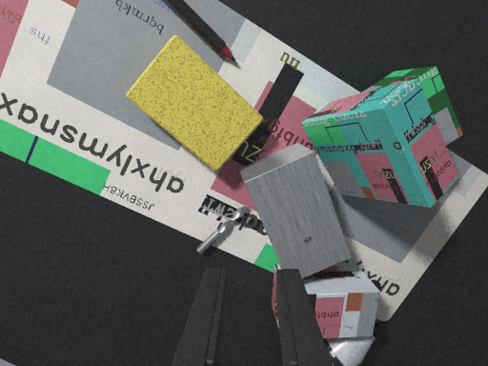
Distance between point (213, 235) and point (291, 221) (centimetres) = 8.9
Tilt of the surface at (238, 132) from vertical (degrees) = 90
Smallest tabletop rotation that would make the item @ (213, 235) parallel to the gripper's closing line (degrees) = 43
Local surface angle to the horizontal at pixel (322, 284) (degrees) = 90
